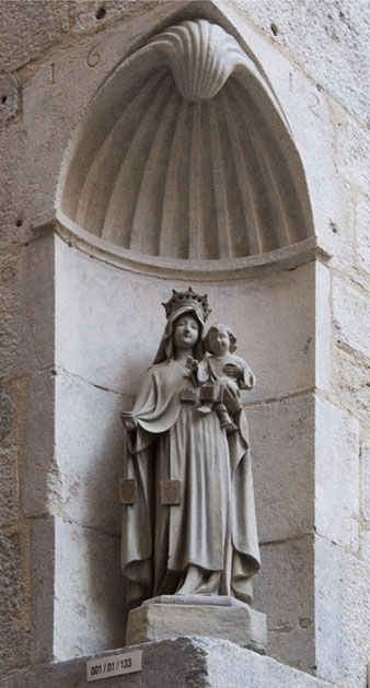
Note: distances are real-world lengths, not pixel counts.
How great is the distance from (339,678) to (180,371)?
1.15 m

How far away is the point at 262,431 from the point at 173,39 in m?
1.38

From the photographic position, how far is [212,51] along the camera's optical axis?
992 cm

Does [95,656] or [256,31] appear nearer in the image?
[95,656]

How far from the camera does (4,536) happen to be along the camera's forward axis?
31.0 feet

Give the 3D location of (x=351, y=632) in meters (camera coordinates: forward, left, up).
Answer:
(9.60, -0.55, -0.95)

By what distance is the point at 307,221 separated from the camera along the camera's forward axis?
10.3 meters

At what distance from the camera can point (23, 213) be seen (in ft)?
33.1

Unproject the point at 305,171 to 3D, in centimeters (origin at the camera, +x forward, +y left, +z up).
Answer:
(1028, -43, 61)

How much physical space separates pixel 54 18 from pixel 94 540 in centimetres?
215

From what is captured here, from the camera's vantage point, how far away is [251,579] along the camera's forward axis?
9317 millimetres

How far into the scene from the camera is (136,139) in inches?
410

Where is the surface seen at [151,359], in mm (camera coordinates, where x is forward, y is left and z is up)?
(10341, 118, -54)

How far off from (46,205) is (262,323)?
99 centimetres

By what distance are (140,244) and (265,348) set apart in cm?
62

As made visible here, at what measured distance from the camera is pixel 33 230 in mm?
9949

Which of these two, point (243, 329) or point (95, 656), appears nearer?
point (95, 656)

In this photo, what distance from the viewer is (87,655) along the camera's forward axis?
8.76 m

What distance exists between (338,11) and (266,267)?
4.45ft

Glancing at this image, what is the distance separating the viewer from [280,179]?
10.4 metres
